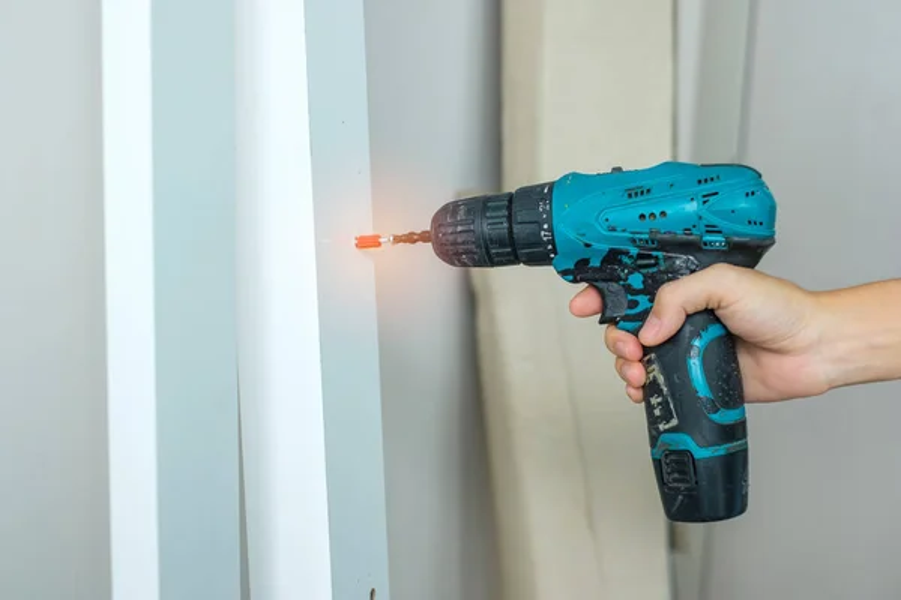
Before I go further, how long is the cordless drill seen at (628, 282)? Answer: 20.6 centimetres.
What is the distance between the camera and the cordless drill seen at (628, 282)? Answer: 68.0 centimetres.
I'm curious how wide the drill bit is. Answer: 0.6 centimetres.
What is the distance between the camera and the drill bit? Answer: 66.5 centimetres.
